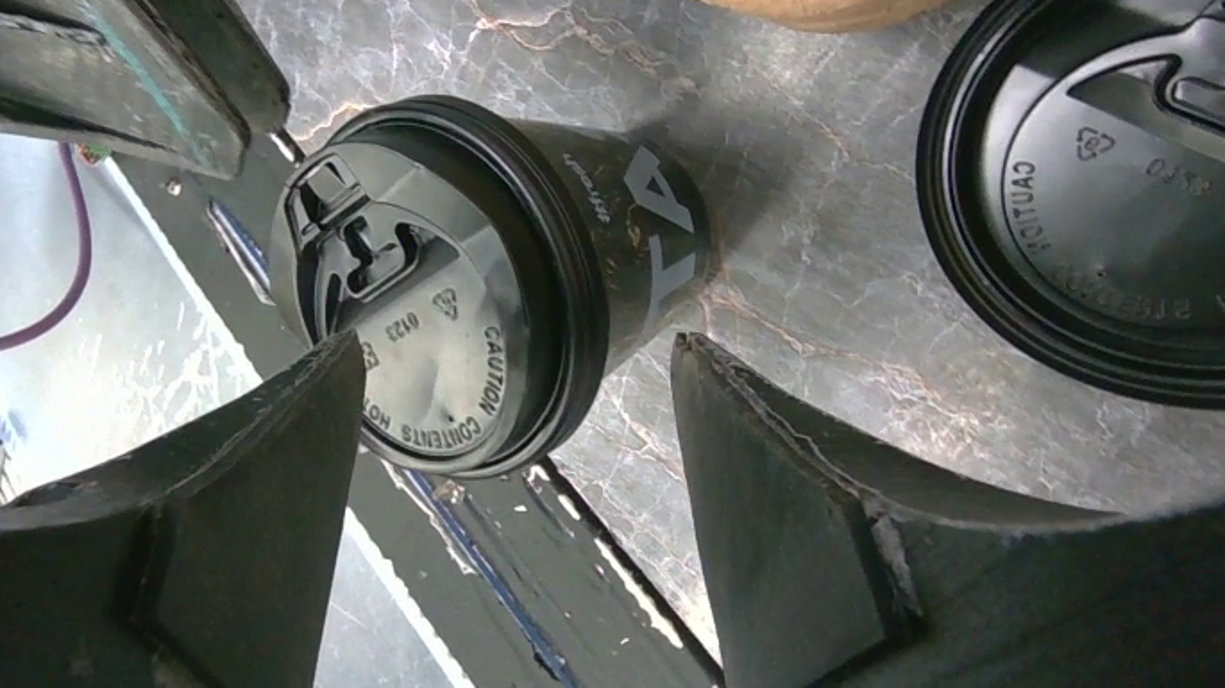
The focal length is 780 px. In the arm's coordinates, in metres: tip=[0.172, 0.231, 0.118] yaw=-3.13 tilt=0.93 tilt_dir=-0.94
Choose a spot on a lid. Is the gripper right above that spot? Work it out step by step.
Lid: pixel (1104, 142)
Where the gripper would land: (531, 342)
Offset right in the picture ~ 0.086 m
Offset up in the picture ~ 0.039 m
Picture right, in the arm's axes = (cos(yaw), sin(yaw)) = (cos(-3.13), sin(-3.13)) = (-1.000, -0.012)
Picture up, in the arm's axes = (-sin(yaw), cos(yaw)) = (0.012, -1.000)
Move = offset right * picture right + offset up * picture up = 0.086 * (-1.000, -0.012) + 0.039 * (0.012, -1.000) = (-0.086, -0.040) m
Goal = tip + move = (0.172, 0.231) + (-0.086, -0.040) = (0.086, 0.191) m
Distance to move = sqrt((-0.086)**2 + (-0.040)**2) = 0.095 m
Lined up (within 0.02 m)? 0.095 >= 0.02, so no
